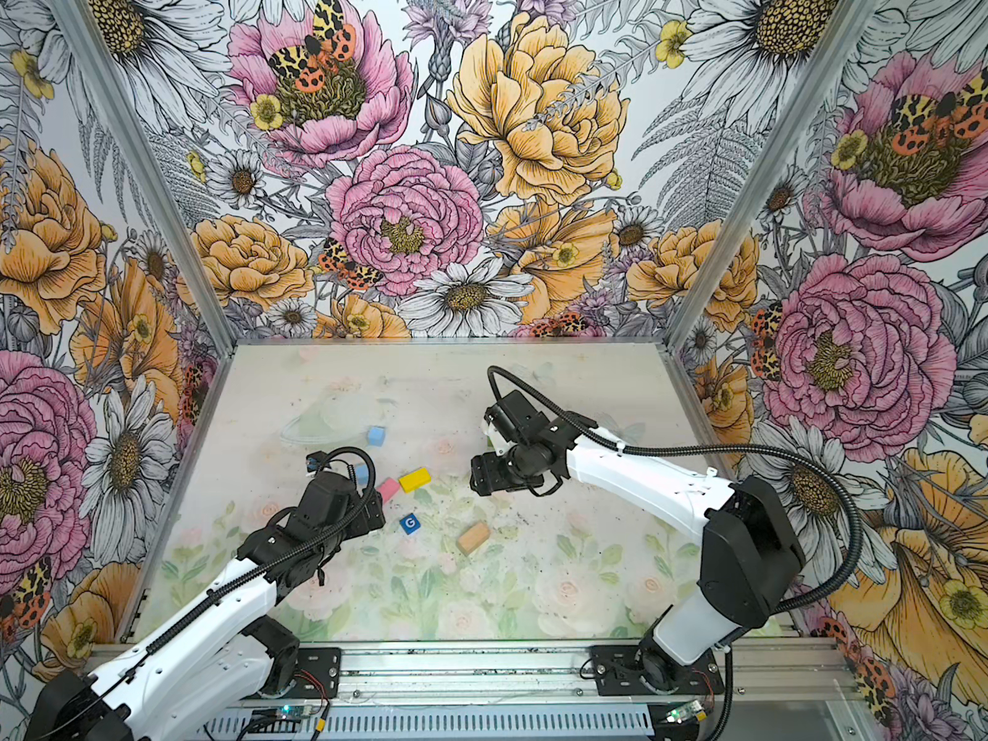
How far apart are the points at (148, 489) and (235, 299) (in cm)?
48.9
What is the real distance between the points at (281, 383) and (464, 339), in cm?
48.9
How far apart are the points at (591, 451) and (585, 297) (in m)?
0.697
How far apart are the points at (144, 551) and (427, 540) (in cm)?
55.8
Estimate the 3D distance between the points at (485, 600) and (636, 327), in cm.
82.2
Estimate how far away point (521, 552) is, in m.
0.887
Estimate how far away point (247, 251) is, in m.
1.067
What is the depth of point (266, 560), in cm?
56.4
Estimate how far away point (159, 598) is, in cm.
83.7
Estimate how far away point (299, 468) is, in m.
1.001
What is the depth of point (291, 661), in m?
0.666
